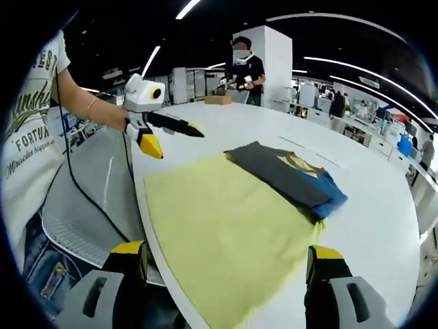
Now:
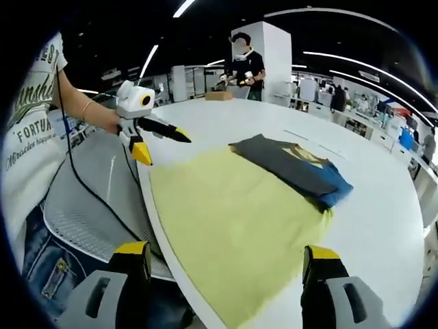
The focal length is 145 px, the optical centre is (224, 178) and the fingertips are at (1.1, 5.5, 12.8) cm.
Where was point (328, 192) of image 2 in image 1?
[321, 204]
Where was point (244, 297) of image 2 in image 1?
[232, 304]
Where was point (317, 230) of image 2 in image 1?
[308, 242]
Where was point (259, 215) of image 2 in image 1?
[250, 225]
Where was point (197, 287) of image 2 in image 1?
[186, 293]
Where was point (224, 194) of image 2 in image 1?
[216, 203]
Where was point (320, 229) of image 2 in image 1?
[311, 242]
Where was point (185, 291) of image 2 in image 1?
[175, 296]
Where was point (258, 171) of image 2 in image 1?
[252, 180]
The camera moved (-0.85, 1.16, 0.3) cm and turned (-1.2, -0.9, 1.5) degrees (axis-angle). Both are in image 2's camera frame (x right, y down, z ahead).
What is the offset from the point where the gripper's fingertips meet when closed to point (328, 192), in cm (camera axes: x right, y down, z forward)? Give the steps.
Same point in image 1: (321, 204)
Lens distortion: too large to triangulate
Estimated depth ~ 24.4 cm
Right of the camera ~ 21.4 cm
Down from the camera ~ 3.1 cm
From the fingertips = (right, down, depth) - fingertips = (21.4, 3.1, 24.4) - (1.1, 5.5, 12.8) = (20.3, -2.4, 11.6) cm
Would the fingertips close on that exact spot? no
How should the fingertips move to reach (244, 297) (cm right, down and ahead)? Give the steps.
Same point in image 1: (232, 304)
Lens distortion: too large to triangulate
Estimated depth ~ 12.5 cm
Right of the camera ~ 2.3 cm
Down from the camera ~ 13.8 cm
From the fingertips = (right, down, depth) - fingertips = (2.3, 13.8, 12.5) - (1.1, 5.5, 12.8) = (1.2, 8.3, -0.3) cm
Would the fingertips close on that exact spot? no
